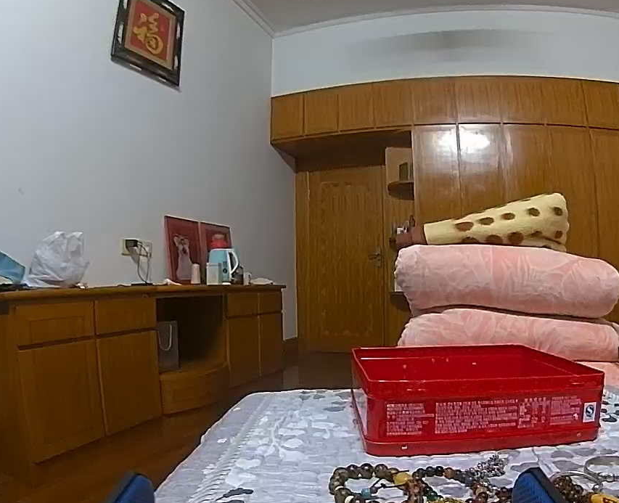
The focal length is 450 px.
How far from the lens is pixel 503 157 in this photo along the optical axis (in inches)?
133.77

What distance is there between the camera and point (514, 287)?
3.563ft

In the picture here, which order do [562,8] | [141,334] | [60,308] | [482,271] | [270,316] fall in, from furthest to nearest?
[562,8] → [270,316] → [141,334] → [60,308] → [482,271]

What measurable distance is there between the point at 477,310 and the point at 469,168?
8.689 ft

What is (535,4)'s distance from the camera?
3338 mm

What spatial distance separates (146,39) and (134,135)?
27.52 inches

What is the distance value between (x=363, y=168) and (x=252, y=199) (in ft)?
3.851

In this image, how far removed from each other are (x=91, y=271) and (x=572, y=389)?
2.251 meters

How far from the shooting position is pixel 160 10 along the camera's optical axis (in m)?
2.643

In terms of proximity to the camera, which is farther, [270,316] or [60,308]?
[270,316]

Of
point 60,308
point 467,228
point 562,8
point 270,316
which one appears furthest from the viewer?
point 562,8

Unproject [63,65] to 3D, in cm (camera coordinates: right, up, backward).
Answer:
(-127.3, 104.2, -194.9)

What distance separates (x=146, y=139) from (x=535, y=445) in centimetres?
269.5

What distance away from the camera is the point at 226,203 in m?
3.406

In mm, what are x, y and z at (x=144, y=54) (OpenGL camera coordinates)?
(-1045, 1308, -2529)

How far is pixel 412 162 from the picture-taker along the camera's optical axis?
3.820 m

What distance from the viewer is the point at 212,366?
2.283 metres

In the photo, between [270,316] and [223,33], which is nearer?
[270,316]

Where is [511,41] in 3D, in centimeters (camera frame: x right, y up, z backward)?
(175.1, 200.6, -345.4)

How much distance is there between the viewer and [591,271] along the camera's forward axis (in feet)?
3.394

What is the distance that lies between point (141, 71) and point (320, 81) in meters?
1.952

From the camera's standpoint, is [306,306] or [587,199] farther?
[306,306]

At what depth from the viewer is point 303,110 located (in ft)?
13.383
